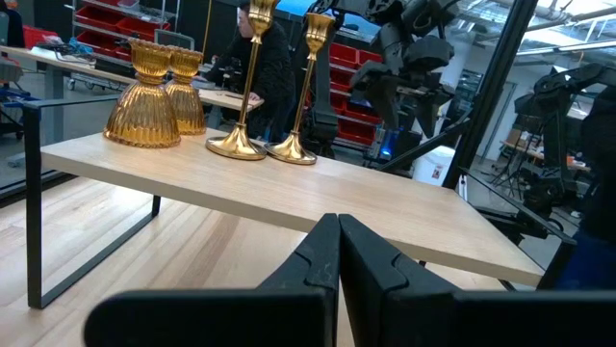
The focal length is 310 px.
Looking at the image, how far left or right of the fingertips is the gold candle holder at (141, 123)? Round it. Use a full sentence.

To be in line with the gold candle holder at (141, 123), the fingertips should slide 17 cm to the left.

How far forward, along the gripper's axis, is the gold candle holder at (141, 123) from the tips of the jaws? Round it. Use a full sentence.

Along where the gripper points, the separation between its tips and the gold candle holder at (141, 123) is 19 cm.

